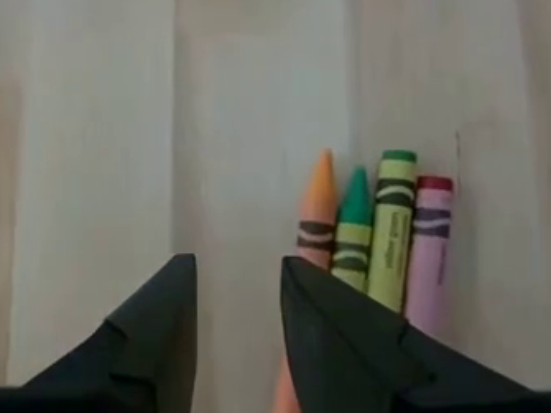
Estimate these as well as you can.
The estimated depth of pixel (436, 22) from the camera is 144 millimeters.
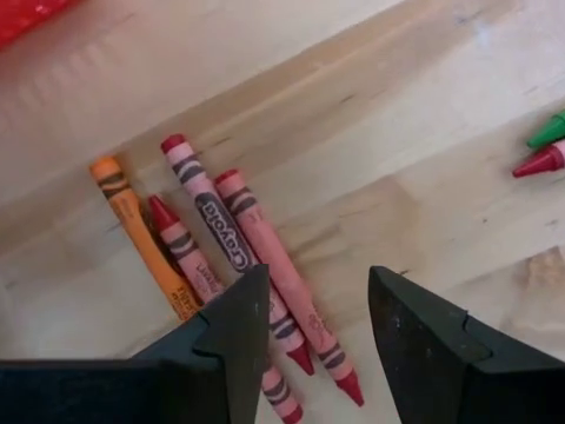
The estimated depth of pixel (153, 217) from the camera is 129 millimeters.
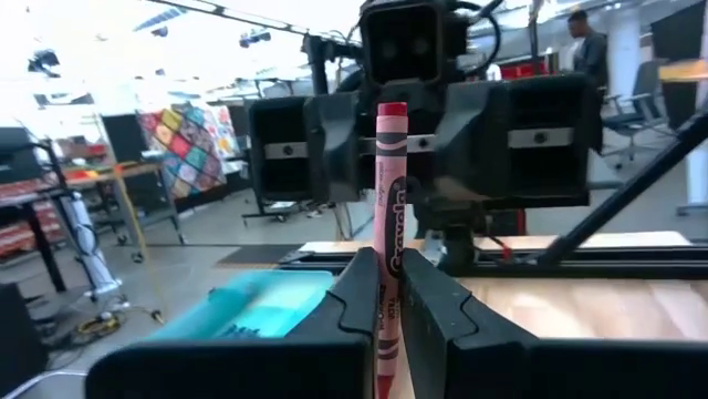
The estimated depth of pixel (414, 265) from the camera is 93 millimeters.
